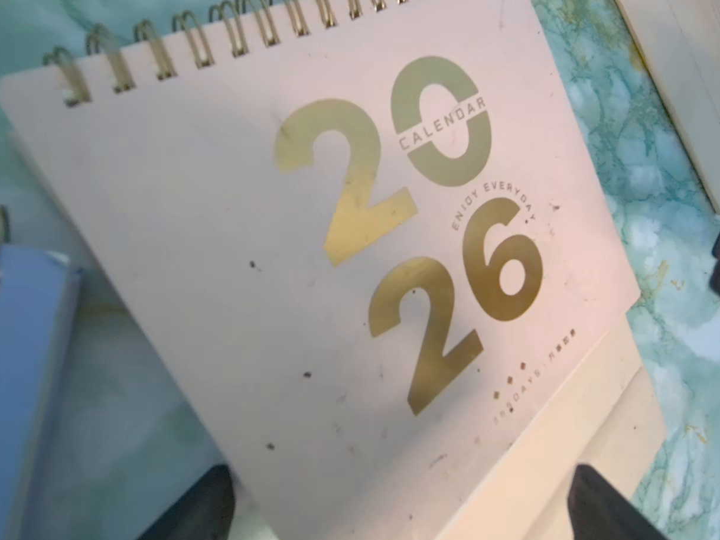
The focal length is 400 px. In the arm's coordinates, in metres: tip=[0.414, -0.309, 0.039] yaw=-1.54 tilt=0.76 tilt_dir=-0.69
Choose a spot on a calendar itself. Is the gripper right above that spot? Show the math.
Calendar itself: at (316, 169)
Where the gripper would land: (367, 466)
Error right in the picture ≈ -0.016 m
Error up in the picture ≈ 0.074 m
Picture right, in the arm's axes = (cos(yaw), sin(yaw)) = (cos(-1.54), sin(-1.54)) = (0.031, -1.000)
Picture up, in the arm's axes = (-sin(yaw), cos(yaw)) = (1.000, 0.031)
Move = error right × picture right + error up × picture up = -0.016 × (0.031, -1.000) + 0.074 × (1.000, 0.031) = (0.074, 0.018) m
Goal = tip + move = (0.414, -0.309) + (0.074, 0.018) = (0.488, -0.291) m
Distance to move = √(0.074² + 0.018²) = 0.076 m
Lined up (within 0.02 m)? 0.076 ≥ 0.02, so no
